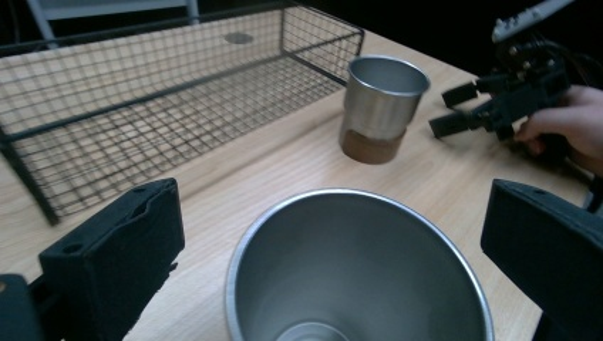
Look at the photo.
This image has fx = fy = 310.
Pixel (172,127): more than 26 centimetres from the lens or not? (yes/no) Yes
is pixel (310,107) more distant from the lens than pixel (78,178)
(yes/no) Yes
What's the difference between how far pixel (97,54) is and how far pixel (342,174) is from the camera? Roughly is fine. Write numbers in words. Twelve centimetres
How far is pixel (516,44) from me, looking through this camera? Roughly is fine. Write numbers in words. Thirty centimetres
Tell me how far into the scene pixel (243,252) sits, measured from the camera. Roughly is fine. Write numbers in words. Eleven centimetres
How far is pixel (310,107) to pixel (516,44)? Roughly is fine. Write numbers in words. Twenty-two centimetres
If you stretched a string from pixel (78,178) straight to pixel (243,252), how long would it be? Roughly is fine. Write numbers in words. Twenty-three centimetres
